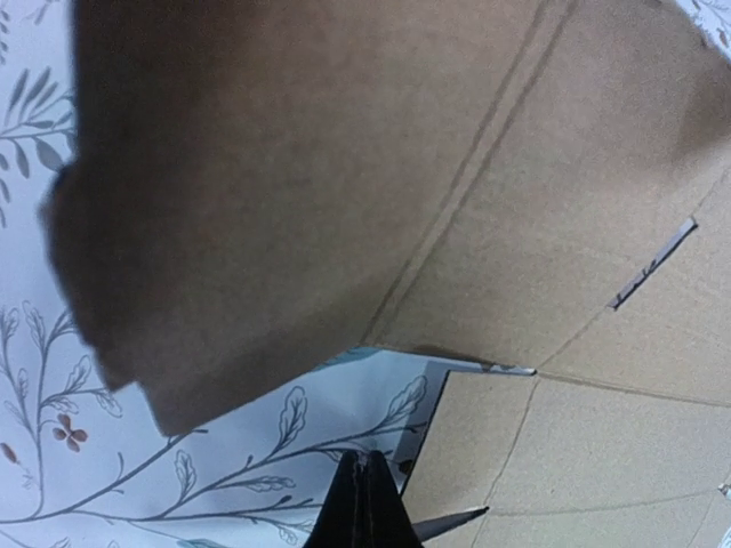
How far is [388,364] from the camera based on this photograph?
9.8 cm

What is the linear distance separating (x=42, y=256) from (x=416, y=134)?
10.2cm

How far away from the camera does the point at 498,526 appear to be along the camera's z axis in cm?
10.5

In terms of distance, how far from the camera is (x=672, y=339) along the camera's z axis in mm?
102

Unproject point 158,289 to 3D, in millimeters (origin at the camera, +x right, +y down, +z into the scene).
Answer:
(-48, 5, 84)

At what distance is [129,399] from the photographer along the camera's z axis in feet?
0.288

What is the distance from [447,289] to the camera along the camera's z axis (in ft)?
0.296

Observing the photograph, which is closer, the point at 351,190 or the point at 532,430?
the point at 351,190

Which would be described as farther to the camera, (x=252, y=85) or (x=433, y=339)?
(x=433, y=339)

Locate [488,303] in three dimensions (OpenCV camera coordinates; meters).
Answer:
(0.031, 0.009, 0.092)

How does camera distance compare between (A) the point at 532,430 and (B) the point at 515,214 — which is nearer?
(B) the point at 515,214

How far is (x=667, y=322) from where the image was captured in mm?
99

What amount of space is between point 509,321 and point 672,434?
10.9 centimetres

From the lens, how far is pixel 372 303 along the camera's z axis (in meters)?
0.090

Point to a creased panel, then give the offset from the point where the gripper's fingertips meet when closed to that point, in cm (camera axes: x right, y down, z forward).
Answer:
(595, 206), offset (5.8, -6.8, -0.8)

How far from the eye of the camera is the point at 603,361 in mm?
103

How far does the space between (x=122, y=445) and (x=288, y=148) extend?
9.2 cm

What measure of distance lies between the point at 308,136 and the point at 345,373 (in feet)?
0.190
